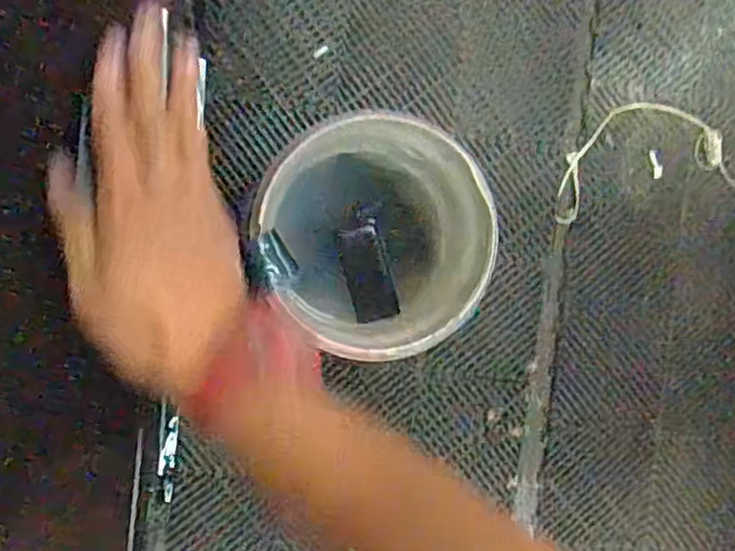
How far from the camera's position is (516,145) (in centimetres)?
113.1

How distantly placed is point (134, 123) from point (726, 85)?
3.720 feet

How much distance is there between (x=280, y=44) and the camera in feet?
3.516

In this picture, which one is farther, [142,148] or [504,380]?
[504,380]

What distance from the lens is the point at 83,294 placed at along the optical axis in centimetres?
34.7

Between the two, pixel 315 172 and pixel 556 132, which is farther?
pixel 556 132

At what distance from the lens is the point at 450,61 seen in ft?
3.644

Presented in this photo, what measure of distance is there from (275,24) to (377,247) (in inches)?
15.32

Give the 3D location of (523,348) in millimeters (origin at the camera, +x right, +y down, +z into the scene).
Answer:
(268, 125, 1168)

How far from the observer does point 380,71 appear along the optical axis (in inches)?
43.43

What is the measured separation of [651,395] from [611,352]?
106 mm

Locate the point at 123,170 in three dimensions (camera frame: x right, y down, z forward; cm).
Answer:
(-12.9, -5.5, 35.8)

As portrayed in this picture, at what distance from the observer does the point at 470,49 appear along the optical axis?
3.647ft

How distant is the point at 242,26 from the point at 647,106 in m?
0.689

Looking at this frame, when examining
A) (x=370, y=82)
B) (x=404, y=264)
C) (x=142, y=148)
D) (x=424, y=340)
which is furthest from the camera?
(x=370, y=82)

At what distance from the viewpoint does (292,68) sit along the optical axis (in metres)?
1.083

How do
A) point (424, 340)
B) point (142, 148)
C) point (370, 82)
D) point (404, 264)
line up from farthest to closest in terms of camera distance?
point (370, 82) > point (404, 264) > point (424, 340) > point (142, 148)

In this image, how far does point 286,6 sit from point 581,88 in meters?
0.507

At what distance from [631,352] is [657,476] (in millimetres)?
220

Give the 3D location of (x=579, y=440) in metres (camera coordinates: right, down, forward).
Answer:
(0.367, 0.286, 1.178)

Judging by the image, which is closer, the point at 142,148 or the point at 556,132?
the point at 142,148

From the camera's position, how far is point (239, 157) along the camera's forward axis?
1.071 meters

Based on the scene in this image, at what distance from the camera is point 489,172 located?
1.122 m
